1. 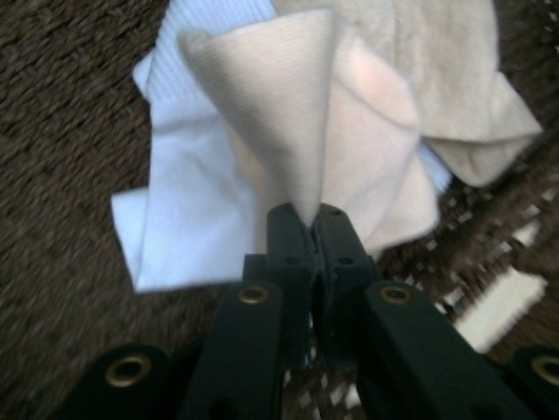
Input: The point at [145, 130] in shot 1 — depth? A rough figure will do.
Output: 18 cm
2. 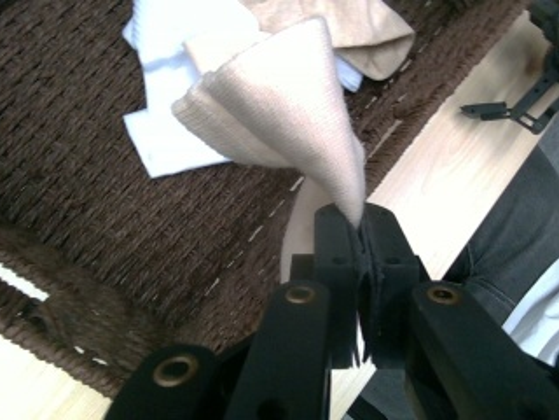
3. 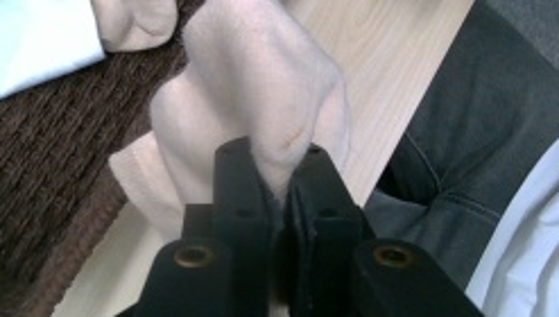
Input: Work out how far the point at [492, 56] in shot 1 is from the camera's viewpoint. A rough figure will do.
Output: 20 cm
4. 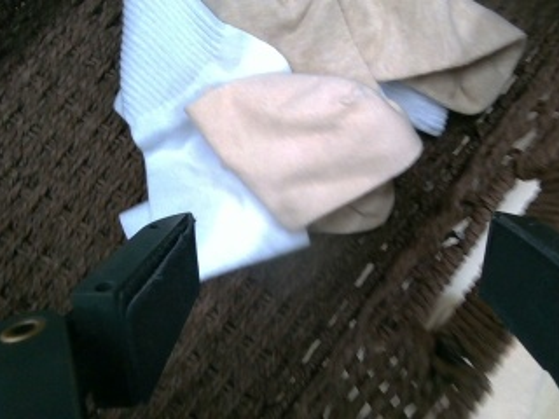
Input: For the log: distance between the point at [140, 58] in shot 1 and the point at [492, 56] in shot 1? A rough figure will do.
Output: 18 cm
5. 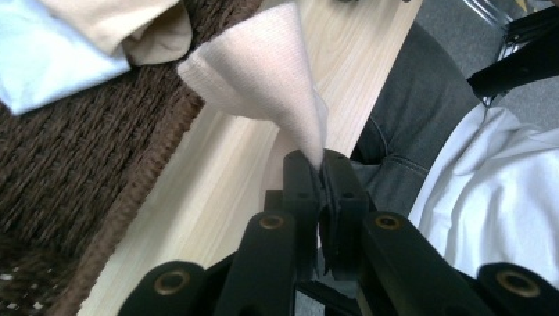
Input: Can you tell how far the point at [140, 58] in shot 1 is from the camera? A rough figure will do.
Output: 18 cm
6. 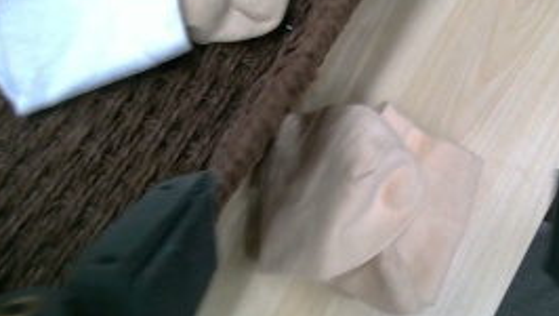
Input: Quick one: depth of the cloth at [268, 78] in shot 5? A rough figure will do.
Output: 9 cm
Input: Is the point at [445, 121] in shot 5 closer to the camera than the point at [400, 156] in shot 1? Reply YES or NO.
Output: NO
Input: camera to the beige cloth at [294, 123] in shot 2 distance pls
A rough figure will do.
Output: 9 cm
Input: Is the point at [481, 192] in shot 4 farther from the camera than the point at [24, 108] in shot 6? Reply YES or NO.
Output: NO
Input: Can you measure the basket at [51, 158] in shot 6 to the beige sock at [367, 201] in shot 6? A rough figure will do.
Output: 15 cm
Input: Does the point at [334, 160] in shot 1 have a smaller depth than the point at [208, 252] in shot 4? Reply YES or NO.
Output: YES
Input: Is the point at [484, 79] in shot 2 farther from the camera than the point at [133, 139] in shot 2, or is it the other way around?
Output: the point at [484, 79] in shot 2
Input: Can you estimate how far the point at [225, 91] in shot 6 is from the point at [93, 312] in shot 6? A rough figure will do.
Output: 18 cm
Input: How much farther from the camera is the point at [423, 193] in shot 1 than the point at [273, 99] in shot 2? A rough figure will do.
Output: 8 cm
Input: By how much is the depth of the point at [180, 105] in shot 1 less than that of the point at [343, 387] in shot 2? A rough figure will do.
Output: 17 cm
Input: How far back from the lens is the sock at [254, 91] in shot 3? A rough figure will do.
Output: 11 cm
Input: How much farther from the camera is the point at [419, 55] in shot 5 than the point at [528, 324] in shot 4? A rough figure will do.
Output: 36 cm
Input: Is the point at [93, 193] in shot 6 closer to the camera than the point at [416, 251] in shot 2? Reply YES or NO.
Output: YES
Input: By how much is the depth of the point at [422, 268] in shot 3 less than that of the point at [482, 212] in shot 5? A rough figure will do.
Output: 30 cm
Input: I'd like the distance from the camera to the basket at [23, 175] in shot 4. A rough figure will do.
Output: 21 cm
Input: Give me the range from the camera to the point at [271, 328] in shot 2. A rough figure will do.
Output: 6 cm
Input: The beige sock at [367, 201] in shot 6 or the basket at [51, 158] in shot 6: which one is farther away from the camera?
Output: the basket
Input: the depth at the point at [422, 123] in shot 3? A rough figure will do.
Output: 52 cm
